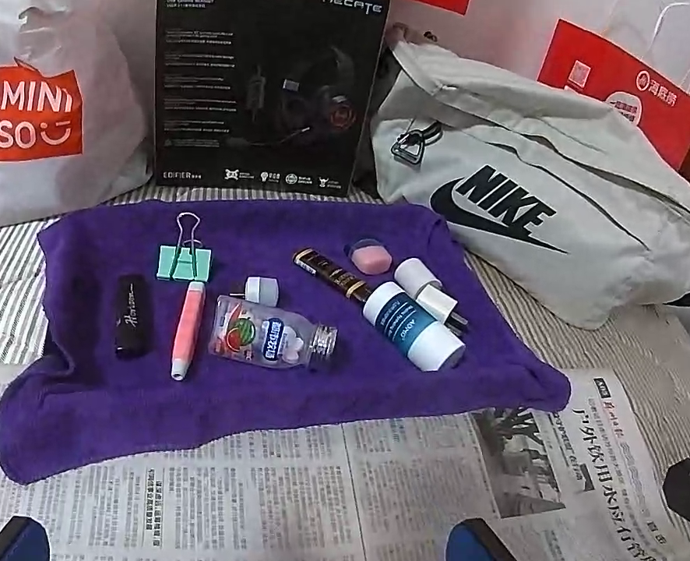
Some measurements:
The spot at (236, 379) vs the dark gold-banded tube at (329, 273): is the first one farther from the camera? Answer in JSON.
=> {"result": false}
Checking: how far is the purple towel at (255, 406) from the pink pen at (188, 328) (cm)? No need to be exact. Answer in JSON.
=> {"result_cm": 8}
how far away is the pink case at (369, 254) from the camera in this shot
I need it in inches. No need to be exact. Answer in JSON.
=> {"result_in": 16}
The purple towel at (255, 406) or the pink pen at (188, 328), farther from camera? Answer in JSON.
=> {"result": "pink pen"}
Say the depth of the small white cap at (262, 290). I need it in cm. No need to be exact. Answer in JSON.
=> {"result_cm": 35}
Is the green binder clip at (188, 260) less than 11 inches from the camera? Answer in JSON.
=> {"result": false}
